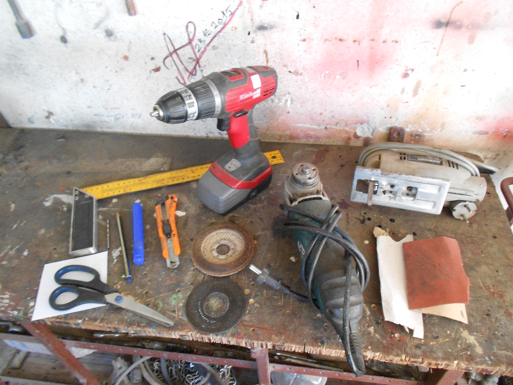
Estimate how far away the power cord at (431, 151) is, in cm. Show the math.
Edges: (359, 155), (497, 168)
Real size ≈ 25.1 cm
Apparent size = √((497 - 359)² + (168 - 155)²) = 139 px
Focal length ≈ 390 px
Depth = focal length × real size / apparent size = 390 × 25.1 / 139 = 70.4 cm
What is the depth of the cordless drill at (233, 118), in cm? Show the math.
Edges: (217, 72), (218, 213)
Real size ≈ 23.1 cm
Apparent size = √((218 - 217)² + (213 - 72)²) = 141 px
Depth = focal length × real size / apparent size = 390 × 23.1 / 141 = 63.9 cm
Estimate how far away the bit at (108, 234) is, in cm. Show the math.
Edges: (107, 219), (108, 249)
Real size ≈ 5.1 cm
Apparent size = √((108 - 107)² + (249 - 219)²) = 30 px
Depth = focal length × real size / apparent size = 390 × 5.1 / 30 = 66.3 cm
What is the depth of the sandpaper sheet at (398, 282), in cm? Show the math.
Edges: (408, 234), (420, 338)
Real size ≈ 16.1 cm
Apparent size = √((420 - 408)² + (338 - 234)²) = 105 px
Depth = focal length × real size / apparent size = 390 × 16.1 / 105 = 59.8 cm
